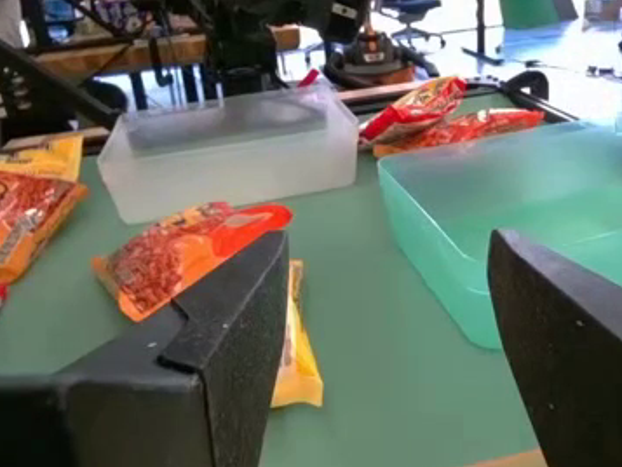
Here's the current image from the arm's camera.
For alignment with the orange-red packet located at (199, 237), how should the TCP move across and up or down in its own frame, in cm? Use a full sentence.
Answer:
Aligning the claw with the orange-red packet located at (199, 237) in the gripper's frame takes 11.0 cm left and 11.9 cm down.
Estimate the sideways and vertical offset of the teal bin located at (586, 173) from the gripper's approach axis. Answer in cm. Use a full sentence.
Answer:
Aligning the claw with the teal bin located at (586, 173) in gripper coordinates takes 19.5 cm right and 12.1 cm down.
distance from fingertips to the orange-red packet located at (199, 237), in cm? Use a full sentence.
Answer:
Distance from the claw tips to the orange-red packet located at (199, 237) is estimated at 28.8 cm.
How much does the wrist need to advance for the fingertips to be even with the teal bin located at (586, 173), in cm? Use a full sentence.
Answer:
The forward offset of the teal bin located at (586, 173) from the gripper's fingertips along the gripper's axis is 36.3 cm.
